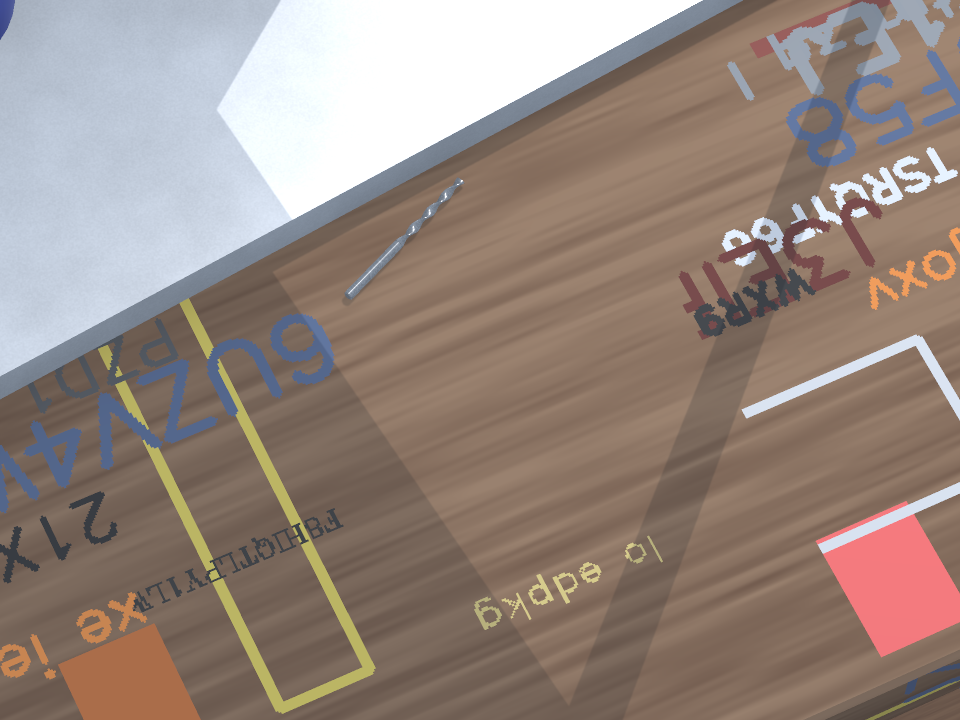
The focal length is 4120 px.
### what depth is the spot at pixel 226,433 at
In this image, the depth of the spot at pixel 226,433 is roughly 4.0 ft.

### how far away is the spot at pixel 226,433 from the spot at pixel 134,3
Straight-line distance, the spot at pixel 134,3 to the spot at pixel 226,433: 0.5 ft.

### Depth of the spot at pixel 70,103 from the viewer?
The z-distance from the camera to the spot at pixel 70,103 is 4.1 ft.

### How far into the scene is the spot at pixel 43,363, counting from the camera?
As far as I can tell, the spot at pixel 43,363 is 4.0 ft from the camera.

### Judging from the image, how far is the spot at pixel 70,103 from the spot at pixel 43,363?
Between the spot at pixel 70,103 and the spot at pixel 43,363, the distance is 0.3 ft.

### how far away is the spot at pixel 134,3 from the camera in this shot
The spot at pixel 134,3 has a depth from the camera of 4.2 ft.

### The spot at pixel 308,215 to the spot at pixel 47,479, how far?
The vector from the spot at pixel 308,215 to the spot at pixel 47,479 has a length of 0.4 ft.

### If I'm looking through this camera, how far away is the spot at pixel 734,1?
The spot at pixel 734,1 is at a depth of 4.2 ft.

